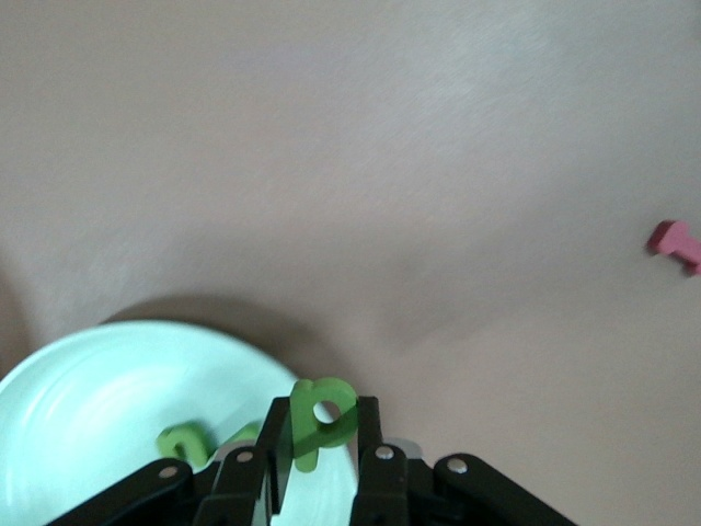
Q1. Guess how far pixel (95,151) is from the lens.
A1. approximately 20.8cm

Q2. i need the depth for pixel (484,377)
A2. approximately 22.9cm

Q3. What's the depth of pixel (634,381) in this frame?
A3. approximately 23.0cm

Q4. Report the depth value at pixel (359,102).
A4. approximately 20.4cm

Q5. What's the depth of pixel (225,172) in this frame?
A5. approximately 21.0cm

